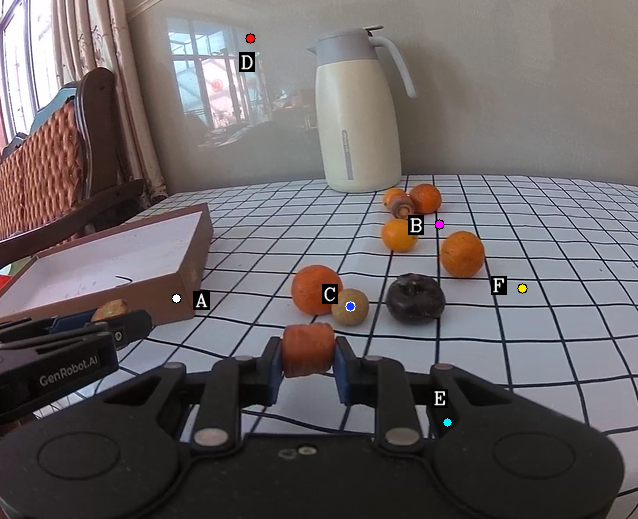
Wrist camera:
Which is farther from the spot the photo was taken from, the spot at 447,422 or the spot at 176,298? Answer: the spot at 176,298
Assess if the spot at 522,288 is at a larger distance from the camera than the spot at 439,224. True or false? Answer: false
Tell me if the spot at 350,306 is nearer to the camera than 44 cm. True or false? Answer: true
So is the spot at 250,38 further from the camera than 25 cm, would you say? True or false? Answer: true
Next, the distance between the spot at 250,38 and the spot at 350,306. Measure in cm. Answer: 63.4 cm
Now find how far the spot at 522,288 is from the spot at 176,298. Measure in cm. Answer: 29.8 cm
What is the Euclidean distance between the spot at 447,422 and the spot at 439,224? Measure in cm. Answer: 33.6 cm
